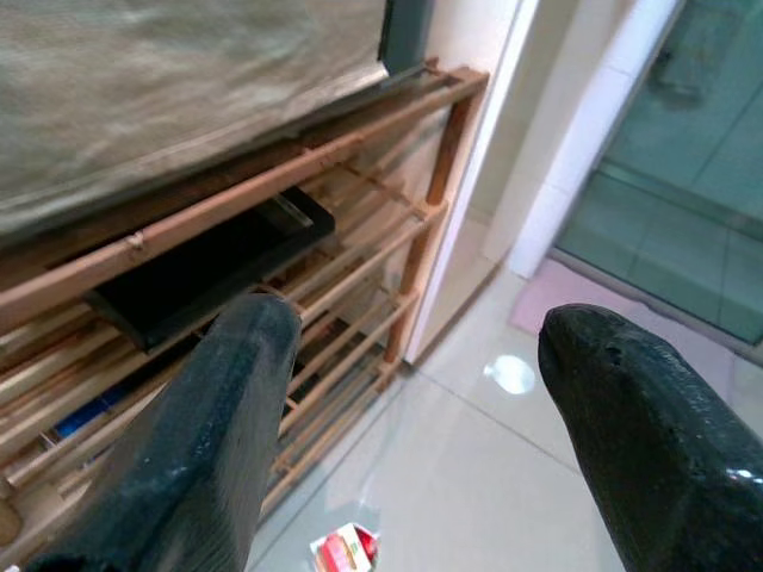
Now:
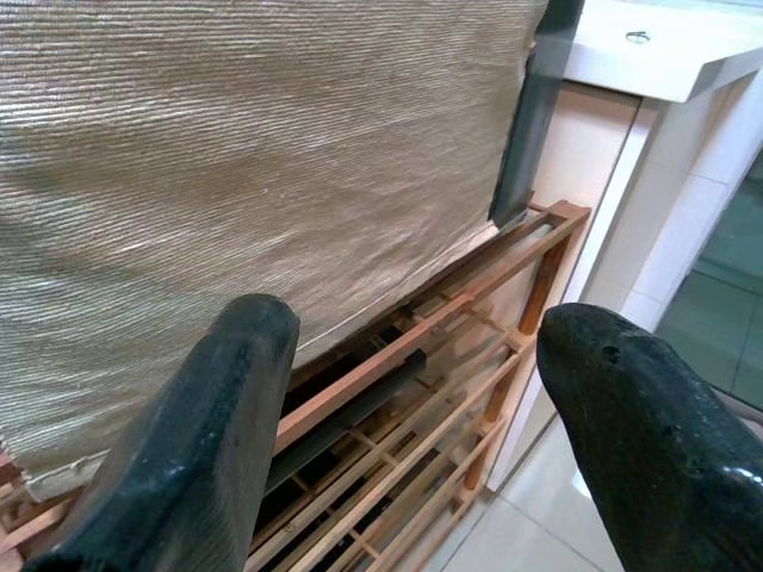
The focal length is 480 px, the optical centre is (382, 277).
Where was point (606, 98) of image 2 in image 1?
out of view
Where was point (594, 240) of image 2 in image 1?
[493, 108]
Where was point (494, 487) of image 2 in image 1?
[411, 361]
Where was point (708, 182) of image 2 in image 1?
[613, 73]
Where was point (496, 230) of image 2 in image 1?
[387, 75]
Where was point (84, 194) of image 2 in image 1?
out of view
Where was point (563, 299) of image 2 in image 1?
[467, 170]
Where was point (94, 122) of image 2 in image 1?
out of view
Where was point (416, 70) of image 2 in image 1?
out of view
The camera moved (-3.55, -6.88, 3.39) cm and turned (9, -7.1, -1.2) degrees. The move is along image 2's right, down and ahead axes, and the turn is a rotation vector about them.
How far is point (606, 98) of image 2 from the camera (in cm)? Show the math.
Same point in image 1: out of view, so can't triangulate
Depth by eye ≈ 50.3 cm
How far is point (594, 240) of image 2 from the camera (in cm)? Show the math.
Same point in image 1: (493, 108)
Lens distortion: small
With the camera's turn undone = (493, 108) rotated by (-9, 7.1, 1.2) degrees = (555, 187)
Parallax in y = 187 - 240 = -53 px
Pixels from centre = 187 - 277 = -90 px
Depth = (focal length · move down - pixels from centre · move ahead) / parallax = (480 · (-6.88) - (-90) · 3.39) / (-53) = (-3302.4 - (-305.1)) / (-53) = -2997.3 / (-53) = 56.6 cm
